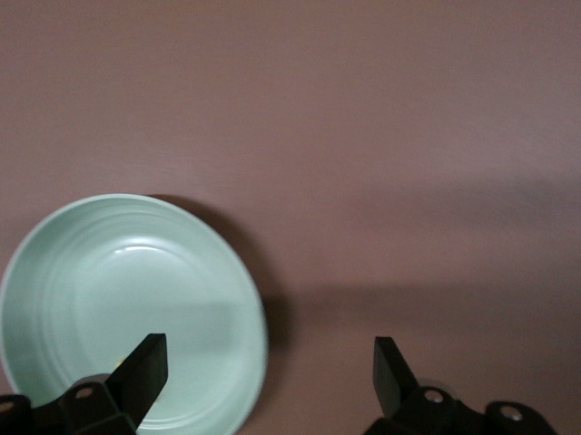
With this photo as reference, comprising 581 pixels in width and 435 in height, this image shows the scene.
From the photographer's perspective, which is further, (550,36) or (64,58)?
(64,58)

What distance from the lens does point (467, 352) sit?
0.801ft

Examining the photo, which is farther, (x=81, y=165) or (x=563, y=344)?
(x=81, y=165)

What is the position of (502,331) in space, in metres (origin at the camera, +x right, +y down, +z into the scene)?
(0.144, 0.076, 0.241)

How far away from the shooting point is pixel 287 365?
0.852ft

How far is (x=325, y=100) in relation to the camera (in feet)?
0.80

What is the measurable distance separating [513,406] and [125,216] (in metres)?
0.25

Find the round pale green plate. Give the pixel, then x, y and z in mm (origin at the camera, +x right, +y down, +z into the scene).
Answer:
(109,282), at (-141, 47, 268)

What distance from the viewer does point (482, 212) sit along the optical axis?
0.24 metres

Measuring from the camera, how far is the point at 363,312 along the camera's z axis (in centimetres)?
25.1

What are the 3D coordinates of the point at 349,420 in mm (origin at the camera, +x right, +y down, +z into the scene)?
(42, 147, 257)

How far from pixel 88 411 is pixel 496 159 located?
25.4 centimetres

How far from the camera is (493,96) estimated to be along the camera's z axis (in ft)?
0.76

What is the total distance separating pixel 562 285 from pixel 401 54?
0.19 metres

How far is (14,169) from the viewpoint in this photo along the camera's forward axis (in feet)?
0.90

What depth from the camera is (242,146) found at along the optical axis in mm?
253

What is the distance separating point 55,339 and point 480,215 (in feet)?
1.08
